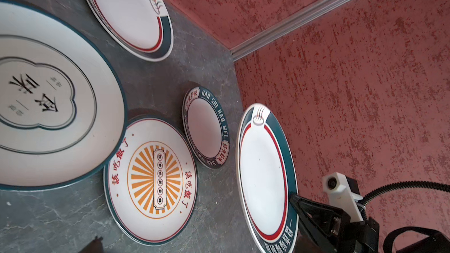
Would a gripper entering from the left border of the photo reach the large teal-rimmed plate located at <20, 79> sooner than one entering from the right border? yes
Should a person facing the camera turn left to look at the large teal-rimmed plate located at <20, 79>? no
